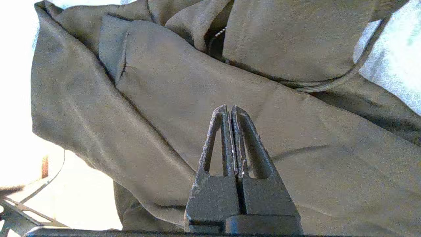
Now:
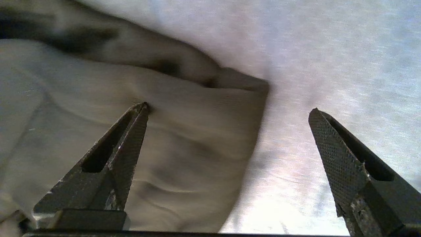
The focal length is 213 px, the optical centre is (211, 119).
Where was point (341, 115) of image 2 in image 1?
out of view
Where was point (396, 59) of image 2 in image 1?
out of view
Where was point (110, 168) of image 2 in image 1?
on the gripper
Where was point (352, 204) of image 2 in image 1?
on the gripper
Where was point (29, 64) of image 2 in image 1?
[362, 127]
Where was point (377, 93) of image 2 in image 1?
out of view
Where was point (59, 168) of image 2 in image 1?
[324, 194]
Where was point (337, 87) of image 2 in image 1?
out of view
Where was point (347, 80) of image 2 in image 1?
out of view
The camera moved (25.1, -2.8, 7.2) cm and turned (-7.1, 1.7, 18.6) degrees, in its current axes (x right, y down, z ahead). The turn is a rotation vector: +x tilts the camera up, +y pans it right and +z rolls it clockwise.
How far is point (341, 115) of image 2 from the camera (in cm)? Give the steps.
Same point in image 1: out of view, so can't triangulate
Depth ≈ 13.2 cm
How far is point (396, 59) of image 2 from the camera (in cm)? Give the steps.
Same point in image 1: out of view, so can't triangulate
Depth ≈ 11.1 cm
